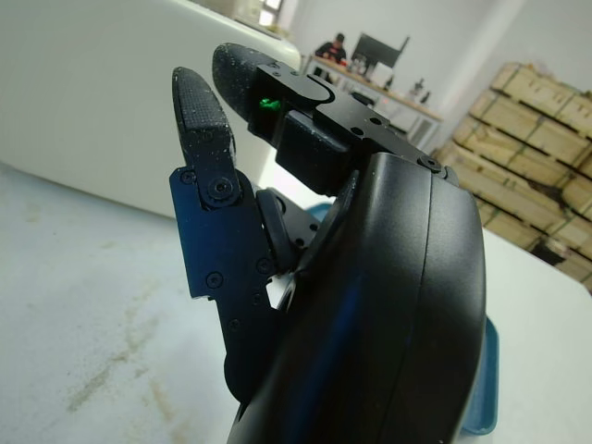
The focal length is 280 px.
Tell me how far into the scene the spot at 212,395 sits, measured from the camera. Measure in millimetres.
110
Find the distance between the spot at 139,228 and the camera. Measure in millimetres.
162
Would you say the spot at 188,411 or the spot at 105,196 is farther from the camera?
spot at 105,196
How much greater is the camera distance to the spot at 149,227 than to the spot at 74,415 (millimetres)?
78
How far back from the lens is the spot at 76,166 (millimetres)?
153
